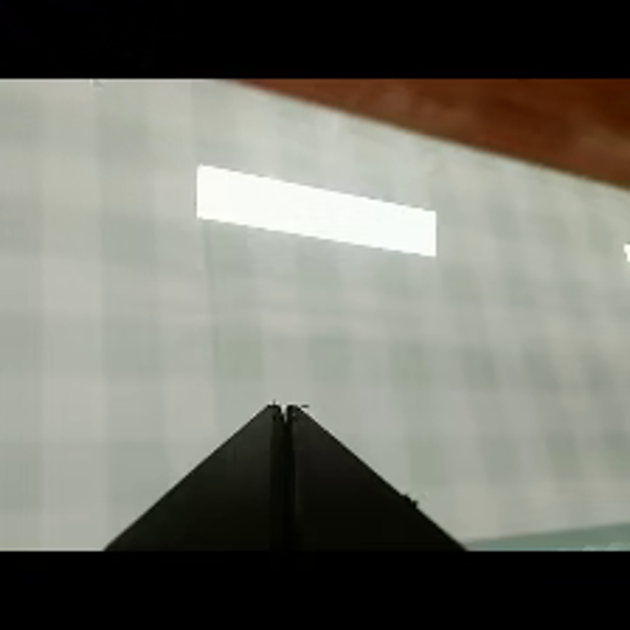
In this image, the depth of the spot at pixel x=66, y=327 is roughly 422 mm.
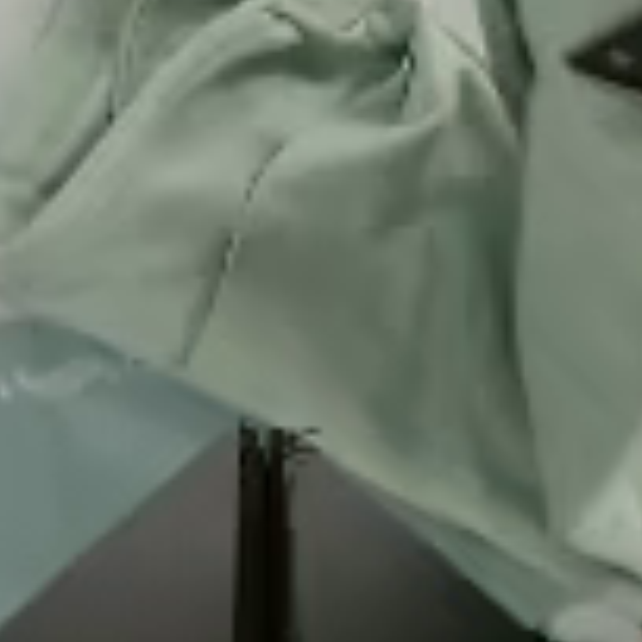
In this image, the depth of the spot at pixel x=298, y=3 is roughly 471 mm.
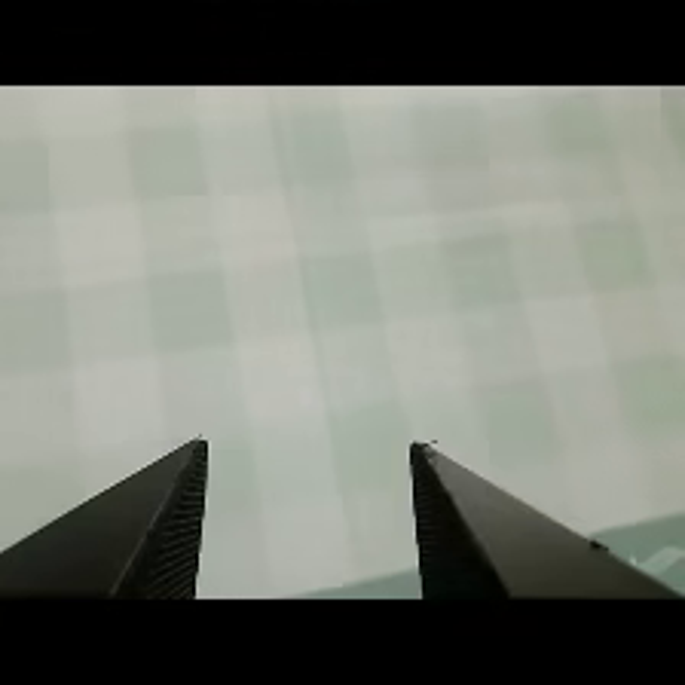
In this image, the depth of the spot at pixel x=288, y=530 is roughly 340 mm.
